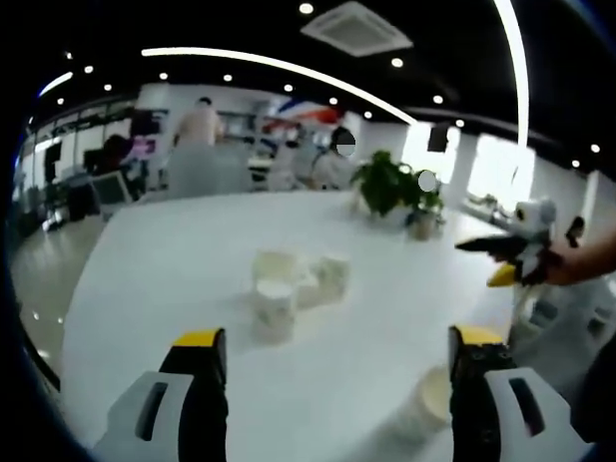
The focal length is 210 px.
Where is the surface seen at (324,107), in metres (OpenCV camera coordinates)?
(0.396, -3.569, 5.381)

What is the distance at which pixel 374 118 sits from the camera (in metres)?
5.92

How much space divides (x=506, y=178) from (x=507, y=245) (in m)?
5.13

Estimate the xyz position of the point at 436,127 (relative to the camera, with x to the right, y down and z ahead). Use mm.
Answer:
(1409, -1203, 1871)

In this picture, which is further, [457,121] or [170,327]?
[457,121]

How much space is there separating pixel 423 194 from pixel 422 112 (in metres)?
4.95

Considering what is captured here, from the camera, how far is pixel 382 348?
0.28m

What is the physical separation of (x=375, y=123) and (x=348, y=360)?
23.178ft

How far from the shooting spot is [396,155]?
18.065 ft

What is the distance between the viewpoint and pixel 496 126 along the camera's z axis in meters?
2.82

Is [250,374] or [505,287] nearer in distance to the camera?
[250,374]

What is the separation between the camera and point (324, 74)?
3.26 metres

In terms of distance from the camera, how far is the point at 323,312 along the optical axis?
0.35m

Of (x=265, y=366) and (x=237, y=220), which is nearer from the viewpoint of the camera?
(x=265, y=366)

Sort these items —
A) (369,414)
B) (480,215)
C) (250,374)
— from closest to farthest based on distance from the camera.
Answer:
(369,414), (250,374), (480,215)

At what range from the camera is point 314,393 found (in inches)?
8.01

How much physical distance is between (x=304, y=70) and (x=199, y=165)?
3289 mm

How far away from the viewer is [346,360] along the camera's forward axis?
25.6 centimetres

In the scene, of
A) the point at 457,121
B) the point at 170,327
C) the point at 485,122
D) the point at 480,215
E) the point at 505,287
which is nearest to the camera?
the point at 170,327

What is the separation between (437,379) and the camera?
13.4cm

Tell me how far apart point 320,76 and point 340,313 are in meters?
4.17

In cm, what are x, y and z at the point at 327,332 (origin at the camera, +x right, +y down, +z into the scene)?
(2.9, 15.9, 30.6)

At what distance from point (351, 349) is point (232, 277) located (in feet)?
0.88
